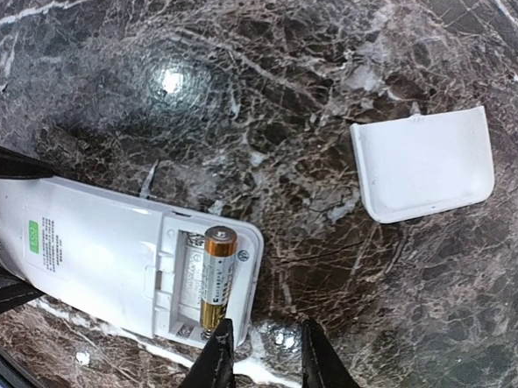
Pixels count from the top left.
**Question:** What lateral offset do the fingertips have to make up to be aligned with the battery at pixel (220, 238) in cm?
**Answer:** left 1.5

**Question:** To aim the TCP right at the battery, is that up or down in the image?
**Answer:** up

